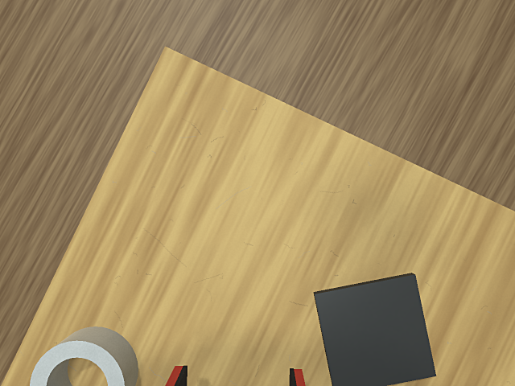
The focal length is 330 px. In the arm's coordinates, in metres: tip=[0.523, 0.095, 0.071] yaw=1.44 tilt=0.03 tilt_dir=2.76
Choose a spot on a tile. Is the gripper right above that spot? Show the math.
Tile: at (375, 332)
Where the gripper would land: (242, 348)
Error right in the image ≈ 0.074 m
Error up in the image ≈ 0.013 m
Image right, in the arm's axes = (cos(yaw), sin(yaw)) = (cos(1.44), sin(1.44)) = (0.130, 0.991)
Image up, in the arm's axes = (-sin(yaw), cos(yaw)) = (-0.991, 0.130)
Move = error right × image right + error up × image up = 0.074 × (0.130, 0.991) + 0.013 × (-0.991, 0.130) = (-0.003, 0.075) m
Goal = tip + move = (0.523, 0.095) + (-0.003, 0.075) = (0.520, 0.170) m
Distance to move = √((-0.003)² + 0.075²) = 0.075 m
Lined up (within 0.02 m)? 0.075 ≥ 0.02, so no
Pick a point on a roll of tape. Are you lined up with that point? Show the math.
Roll of tape: at (93, 349)
Where the gripper would land: (242, 348)
Error right in the image ≈ -0.075 m
Error up in the image ≈ 0.006 m
Image right, in the arm's axes = (cos(yaw), sin(yaw)) = (cos(1.44), sin(1.44)) = (0.130, 0.991)
Image up, in the arm's axes = (-sin(yaw), cos(yaw)) = (-0.991, 0.130)
Move = error right × image right + error up × image up = -0.075 × (0.130, 0.991) + 0.006 × (-0.991, 0.130) = (-0.016, -0.074) m
Goal = tip + move = (0.523, 0.095) + (-0.016, -0.074) = (0.507, 0.021) m
Distance to move = √((-0.016)² + (-0.074)²) = 0.076 m
Lined up (within 0.02 m)? 0.076 ≥ 0.02, so no
